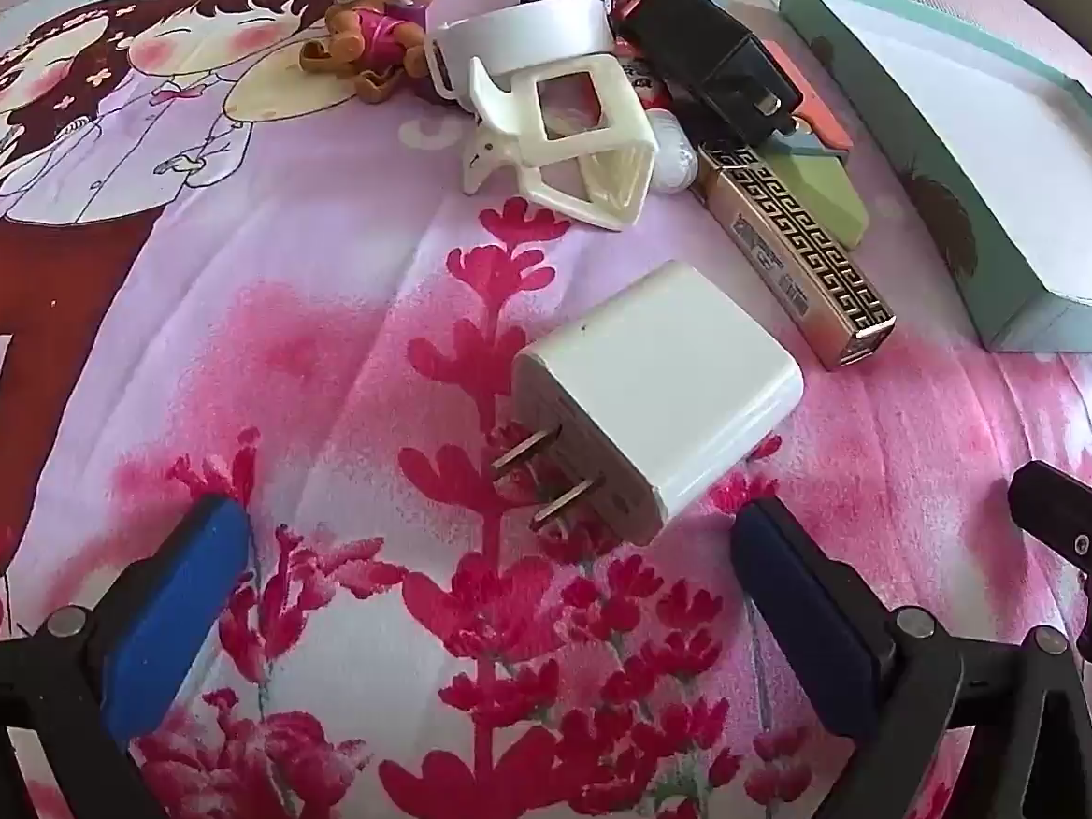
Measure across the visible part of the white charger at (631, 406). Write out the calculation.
True span ≈ 3.9 cm
Edges: (560, 327), (705, 490)
Span in pixels = sqrt((705 - 560)^2 + (490 - 327)^2) = 218 px
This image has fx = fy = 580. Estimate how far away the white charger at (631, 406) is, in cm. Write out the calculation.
Distance = focal length * true span / span in pixels = 580 * 3.9 / 218 = 10.4 cm
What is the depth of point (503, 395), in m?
0.121
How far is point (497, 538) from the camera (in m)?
0.103
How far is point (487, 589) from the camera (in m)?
0.096
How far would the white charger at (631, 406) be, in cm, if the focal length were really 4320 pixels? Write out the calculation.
Distance = focal length * true span / span in pixels = 4320 * 3.9 / 218 = 77.3 cm
